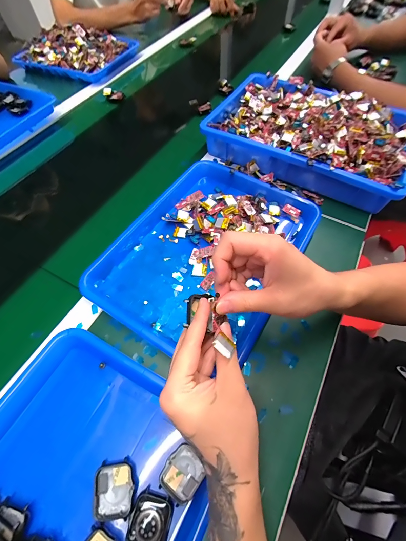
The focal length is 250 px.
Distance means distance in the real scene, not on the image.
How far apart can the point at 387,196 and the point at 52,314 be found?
3.817 feet

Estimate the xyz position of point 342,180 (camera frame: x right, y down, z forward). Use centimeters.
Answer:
(22.9, -14.7, 40.9)

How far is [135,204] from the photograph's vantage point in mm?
917

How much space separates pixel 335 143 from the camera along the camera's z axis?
41.6cm

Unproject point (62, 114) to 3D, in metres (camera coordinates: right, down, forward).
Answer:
(-0.347, -0.386, 0.618)

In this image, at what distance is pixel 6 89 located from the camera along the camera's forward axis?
2.042 feet

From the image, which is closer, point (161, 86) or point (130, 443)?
point (130, 443)

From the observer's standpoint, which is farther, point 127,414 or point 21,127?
point 21,127

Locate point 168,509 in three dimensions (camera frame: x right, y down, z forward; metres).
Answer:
(-0.033, 0.233, 0.244)

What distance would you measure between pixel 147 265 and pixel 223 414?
250 millimetres

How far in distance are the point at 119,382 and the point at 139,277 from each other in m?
0.14

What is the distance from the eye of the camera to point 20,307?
0.97 metres

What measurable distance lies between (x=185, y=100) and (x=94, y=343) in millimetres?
1417

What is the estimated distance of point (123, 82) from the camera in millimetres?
787

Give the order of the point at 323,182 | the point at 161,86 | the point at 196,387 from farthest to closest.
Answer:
the point at 161,86 → the point at 323,182 → the point at 196,387

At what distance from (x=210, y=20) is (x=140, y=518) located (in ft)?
4.64

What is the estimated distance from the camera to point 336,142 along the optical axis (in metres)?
0.42

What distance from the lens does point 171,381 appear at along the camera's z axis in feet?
0.63

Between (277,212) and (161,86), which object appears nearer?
(277,212)

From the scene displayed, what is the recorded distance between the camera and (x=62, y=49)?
0.70 metres

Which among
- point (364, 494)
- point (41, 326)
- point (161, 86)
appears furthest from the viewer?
point (161, 86)

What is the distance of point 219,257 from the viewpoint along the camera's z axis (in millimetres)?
225

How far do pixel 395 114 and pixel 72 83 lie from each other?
0.82 m
